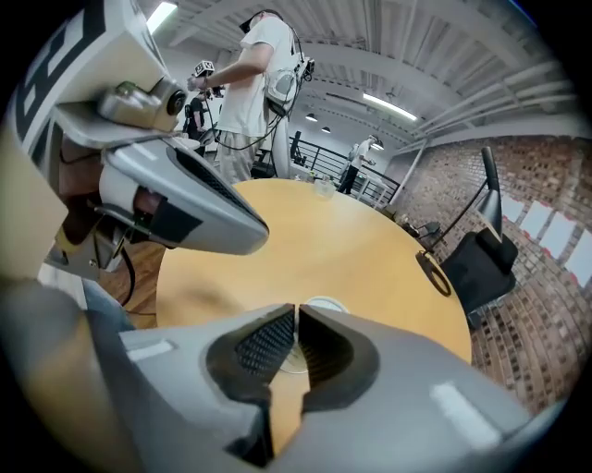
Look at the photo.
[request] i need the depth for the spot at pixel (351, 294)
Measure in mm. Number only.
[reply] 244
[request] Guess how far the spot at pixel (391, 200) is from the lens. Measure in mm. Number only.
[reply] 3898
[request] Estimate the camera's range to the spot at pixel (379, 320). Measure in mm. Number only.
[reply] 212
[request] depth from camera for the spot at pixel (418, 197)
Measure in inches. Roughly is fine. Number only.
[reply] 101
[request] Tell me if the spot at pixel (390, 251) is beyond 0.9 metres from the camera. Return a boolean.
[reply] false
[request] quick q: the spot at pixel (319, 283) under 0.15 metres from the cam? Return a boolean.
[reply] false
